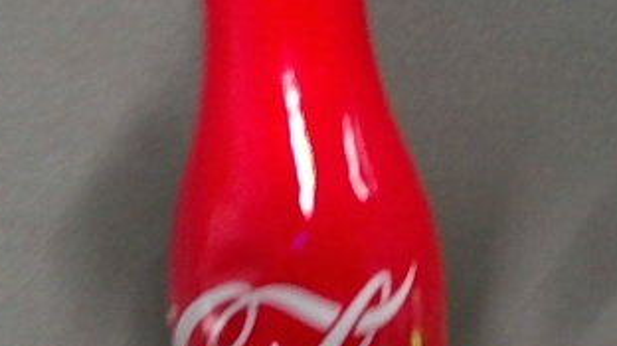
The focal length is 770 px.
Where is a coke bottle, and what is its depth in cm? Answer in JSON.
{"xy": [299, 307], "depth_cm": 10.9}
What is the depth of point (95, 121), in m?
0.152
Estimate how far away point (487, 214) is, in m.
0.167
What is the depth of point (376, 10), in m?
0.153
